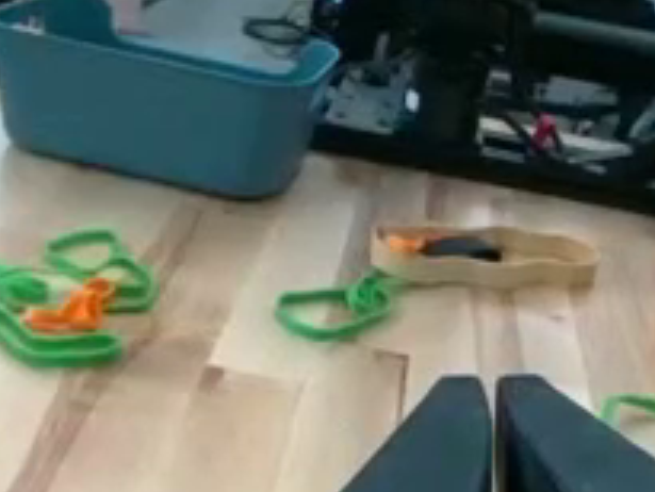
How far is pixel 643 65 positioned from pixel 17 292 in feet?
2.573

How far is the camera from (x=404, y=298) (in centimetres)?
54.9

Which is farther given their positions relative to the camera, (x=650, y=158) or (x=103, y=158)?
(x=650, y=158)

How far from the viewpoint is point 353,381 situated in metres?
0.461

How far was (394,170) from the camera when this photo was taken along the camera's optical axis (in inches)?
28.95

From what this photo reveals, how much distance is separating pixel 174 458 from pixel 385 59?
1.824 feet

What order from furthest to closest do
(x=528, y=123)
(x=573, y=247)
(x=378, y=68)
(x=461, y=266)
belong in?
1. (x=378, y=68)
2. (x=528, y=123)
3. (x=573, y=247)
4. (x=461, y=266)

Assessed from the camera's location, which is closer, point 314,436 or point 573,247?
point 314,436

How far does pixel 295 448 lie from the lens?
40.8 centimetres

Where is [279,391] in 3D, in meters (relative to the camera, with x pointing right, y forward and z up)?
(-0.020, 0.446, -0.062)

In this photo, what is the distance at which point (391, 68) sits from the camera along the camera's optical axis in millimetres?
899

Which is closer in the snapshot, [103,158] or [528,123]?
[103,158]

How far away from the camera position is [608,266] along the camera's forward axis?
0.633m

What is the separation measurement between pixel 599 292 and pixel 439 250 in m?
0.098

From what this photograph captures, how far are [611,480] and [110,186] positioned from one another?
56.8cm

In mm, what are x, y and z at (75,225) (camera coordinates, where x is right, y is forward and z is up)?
(-134, 564, 11)

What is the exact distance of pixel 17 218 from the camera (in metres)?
0.562

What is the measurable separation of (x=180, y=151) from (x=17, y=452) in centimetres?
27.6

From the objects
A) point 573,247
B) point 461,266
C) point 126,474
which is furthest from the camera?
point 573,247

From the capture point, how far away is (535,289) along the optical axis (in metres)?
0.584

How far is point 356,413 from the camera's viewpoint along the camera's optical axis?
439 millimetres

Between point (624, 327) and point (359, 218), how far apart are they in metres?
0.176

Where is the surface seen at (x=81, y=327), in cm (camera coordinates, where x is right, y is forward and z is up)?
(-10.7, 46.2, -3.6)
